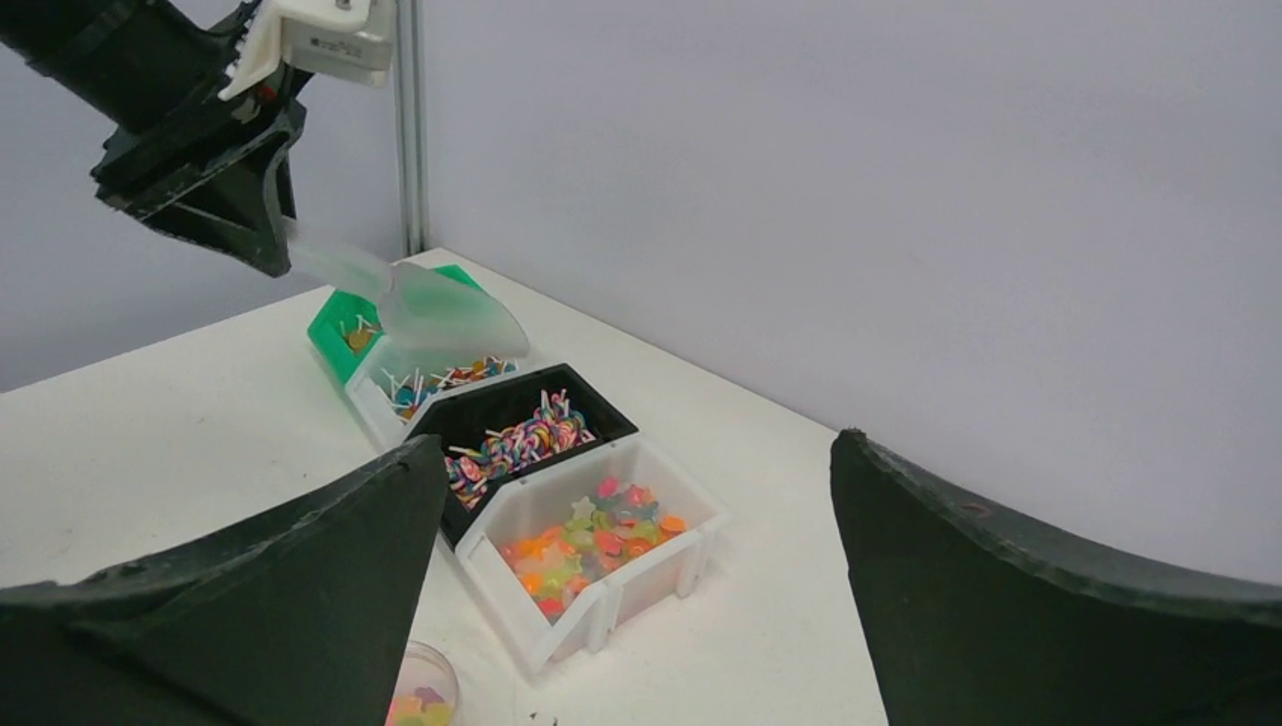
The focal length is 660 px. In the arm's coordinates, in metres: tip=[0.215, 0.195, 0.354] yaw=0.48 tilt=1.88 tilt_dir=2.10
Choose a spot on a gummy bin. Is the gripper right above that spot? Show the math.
Gummy bin: at (526, 507)
Going straight down, the gripper lands: below the image
Gap right in the image ≈ -0.051 m
Gap up in the image ≈ 0.261 m
Image right, in the arm's axes = (cos(yaw), sin(yaw)) = (cos(0.48), sin(0.48)) = (0.887, 0.462)
Image up, in the arm's axes = (-sin(yaw), cos(yaw)) = (-0.462, 0.887)
Move = gap right × image right + gap up × image up = -0.051 × (0.887, 0.462) + 0.261 × (-0.462, 0.887) = (-0.166, 0.208) m
New position = tip + move = (0.215, 0.195) + (-0.166, 0.208) = (0.049, 0.403) m
Length of the move = √((-0.166)² + 0.208²) = 0.266 m
Lined up (within 0.02 m)? 0.266 ≥ 0.02, so no
